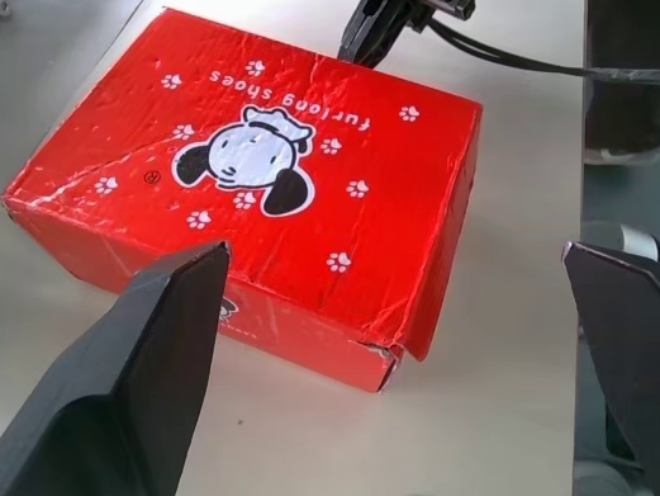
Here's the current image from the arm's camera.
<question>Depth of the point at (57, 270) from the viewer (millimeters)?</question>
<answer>approx. 300 mm</answer>
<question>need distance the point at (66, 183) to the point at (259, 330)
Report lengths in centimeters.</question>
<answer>approx. 11.6 cm</answer>
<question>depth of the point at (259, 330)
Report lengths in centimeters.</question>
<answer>approx. 25.8 cm</answer>
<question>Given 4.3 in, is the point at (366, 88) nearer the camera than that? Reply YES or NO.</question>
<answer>NO</answer>
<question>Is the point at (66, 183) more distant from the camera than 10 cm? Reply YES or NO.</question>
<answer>YES</answer>
